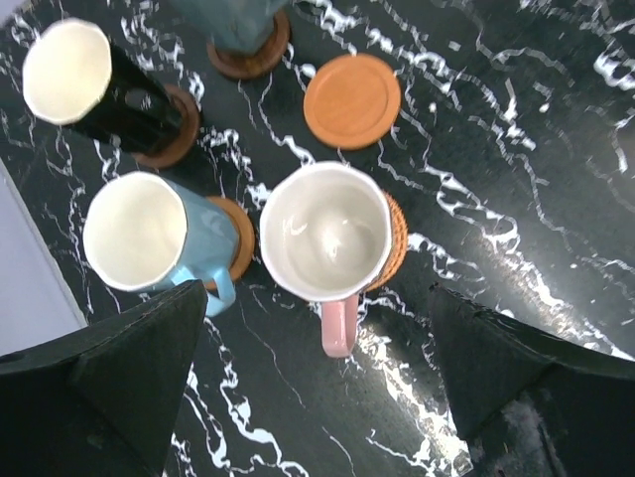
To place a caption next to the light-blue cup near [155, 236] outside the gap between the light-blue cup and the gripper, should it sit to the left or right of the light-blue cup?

left

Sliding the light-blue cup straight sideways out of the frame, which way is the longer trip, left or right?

right

